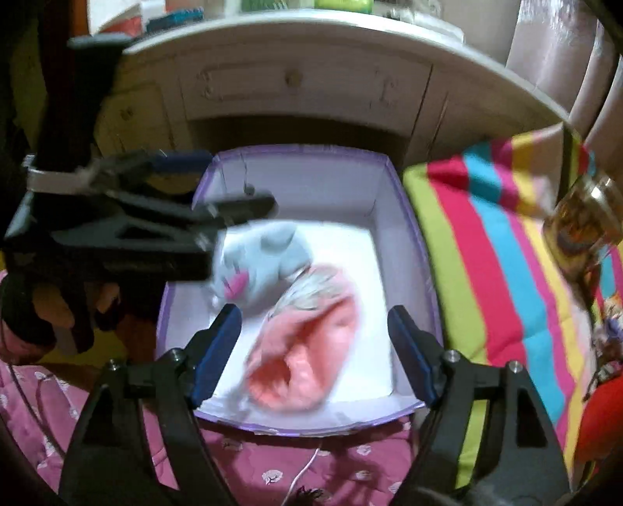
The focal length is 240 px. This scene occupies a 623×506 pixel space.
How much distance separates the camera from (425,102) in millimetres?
326

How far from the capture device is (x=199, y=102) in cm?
36.4

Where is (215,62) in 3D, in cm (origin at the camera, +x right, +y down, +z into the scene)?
(-17.2, -32.0, 30.2)

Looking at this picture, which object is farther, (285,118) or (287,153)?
(285,118)

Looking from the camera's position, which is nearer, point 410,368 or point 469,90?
point 410,368

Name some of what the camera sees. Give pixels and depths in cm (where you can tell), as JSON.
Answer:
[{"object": "pink nose", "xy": [237, 285]}, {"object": "pink cloth", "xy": [308, 351]}, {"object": "striped cloth", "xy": [506, 252], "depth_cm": 22.7}, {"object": "purple-rimmed white box", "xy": [409, 217], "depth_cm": 24.1}, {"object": "pink bedspread", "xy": [271, 458]}, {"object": "glass jar", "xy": [583, 229]}]

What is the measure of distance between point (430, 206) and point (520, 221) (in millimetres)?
186

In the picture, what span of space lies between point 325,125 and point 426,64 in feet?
0.73

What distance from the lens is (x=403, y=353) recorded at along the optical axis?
91 millimetres

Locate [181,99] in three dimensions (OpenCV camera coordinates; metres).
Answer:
(-0.260, -0.288, 0.355)

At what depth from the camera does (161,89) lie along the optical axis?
1.080 feet

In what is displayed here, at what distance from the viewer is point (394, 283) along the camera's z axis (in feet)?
0.89

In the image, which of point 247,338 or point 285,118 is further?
point 285,118

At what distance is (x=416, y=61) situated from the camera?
0.27 m

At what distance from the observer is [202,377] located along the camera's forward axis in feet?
0.23

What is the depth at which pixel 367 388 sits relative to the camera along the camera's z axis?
223 millimetres

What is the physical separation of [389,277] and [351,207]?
4.71 inches

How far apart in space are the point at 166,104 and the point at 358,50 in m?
0.38
